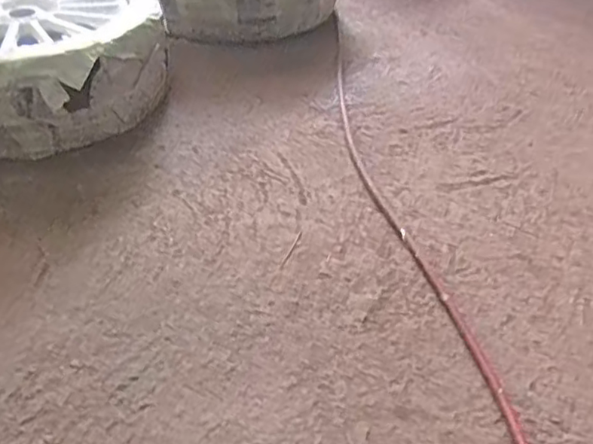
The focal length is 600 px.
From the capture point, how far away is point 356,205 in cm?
106.2

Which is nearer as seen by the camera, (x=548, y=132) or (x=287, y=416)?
(x=287, y=416)

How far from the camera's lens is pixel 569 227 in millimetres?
1045

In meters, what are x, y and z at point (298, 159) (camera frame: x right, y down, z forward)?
(0.002, -0.122, 1.182)

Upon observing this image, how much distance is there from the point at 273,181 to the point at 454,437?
1.883 feet

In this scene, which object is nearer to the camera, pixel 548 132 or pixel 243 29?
pixel 548 132

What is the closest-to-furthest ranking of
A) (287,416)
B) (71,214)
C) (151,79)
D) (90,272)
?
(287,416) → (90,272) → (71,214) → (151,79)

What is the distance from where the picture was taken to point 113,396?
729 mm

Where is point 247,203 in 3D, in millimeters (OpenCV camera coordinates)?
(-87, -33, 1059)

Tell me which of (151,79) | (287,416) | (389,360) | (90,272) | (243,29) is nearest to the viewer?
(287,416)

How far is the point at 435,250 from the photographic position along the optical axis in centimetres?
97.6

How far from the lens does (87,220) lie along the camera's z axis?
998 millimetres

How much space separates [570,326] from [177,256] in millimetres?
582

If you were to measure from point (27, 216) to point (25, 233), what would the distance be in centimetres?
5.1

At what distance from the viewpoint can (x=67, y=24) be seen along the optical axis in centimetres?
124.5

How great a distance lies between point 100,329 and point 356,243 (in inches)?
16.59

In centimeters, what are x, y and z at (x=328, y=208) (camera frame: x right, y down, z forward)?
(5.5, -2.3, 105.7)

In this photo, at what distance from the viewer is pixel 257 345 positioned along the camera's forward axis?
807mm

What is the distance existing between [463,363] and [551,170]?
53.2 centimetres

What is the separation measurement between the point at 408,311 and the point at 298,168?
1.334 ft

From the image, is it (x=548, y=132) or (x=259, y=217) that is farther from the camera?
(x=548, y=132)

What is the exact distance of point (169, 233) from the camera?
98.2cm

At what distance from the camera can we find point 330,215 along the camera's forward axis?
104.1cm
